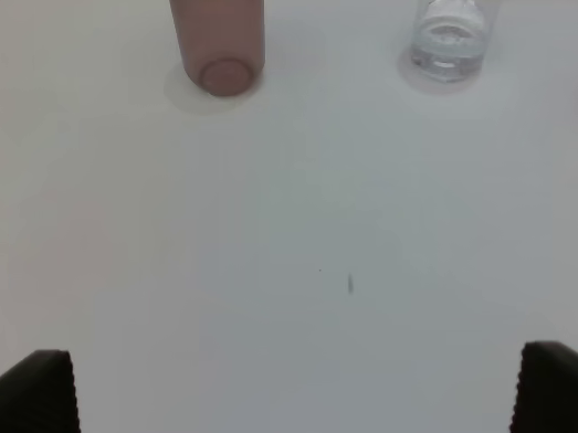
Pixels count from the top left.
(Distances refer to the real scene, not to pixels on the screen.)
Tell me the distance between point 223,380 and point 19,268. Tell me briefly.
That's roughly 15.2 centimetres.

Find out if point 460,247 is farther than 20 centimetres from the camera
Yes

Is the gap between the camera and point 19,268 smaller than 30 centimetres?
No

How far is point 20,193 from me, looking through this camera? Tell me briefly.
Close to 45.5 centimetres.

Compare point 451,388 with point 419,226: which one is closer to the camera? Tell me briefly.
That's point 451,388.

